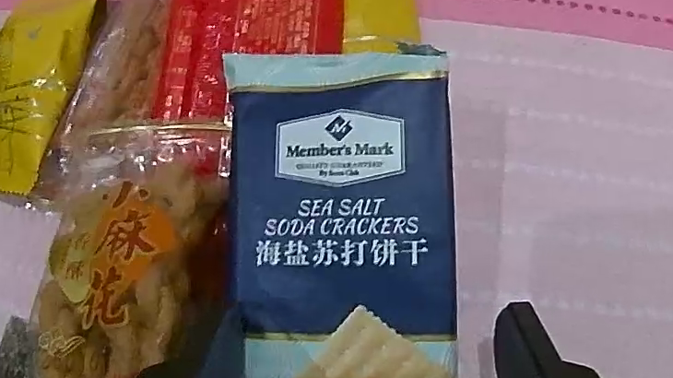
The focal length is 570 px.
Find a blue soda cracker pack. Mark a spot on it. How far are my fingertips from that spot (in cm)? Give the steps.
Where the fingertips would meet: pixel (369, 326), depth ≈ 12.9 cm
Blue soda cracker pack: pixel (340, 143), depth ≈ 12.8 cm
Forward = object depth − fingertip depth = 12.8 − 12.9 = -0.1 cm
Right of the fingertips ≈ -0.6 cm
Down from the fingertips ≈ -4.2 cm
Straight-line distance = √(forward² + right² + down²) = √((-0.1)² + (-0.6)² + (-4.2)²) = 4.2 cm
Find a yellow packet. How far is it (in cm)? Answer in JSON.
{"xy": [7, 113], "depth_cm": 17.9}
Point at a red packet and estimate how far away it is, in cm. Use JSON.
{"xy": [274, 1], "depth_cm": 16.7}
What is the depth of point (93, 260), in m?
0.119
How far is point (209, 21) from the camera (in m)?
0.168
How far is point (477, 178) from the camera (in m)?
0.166
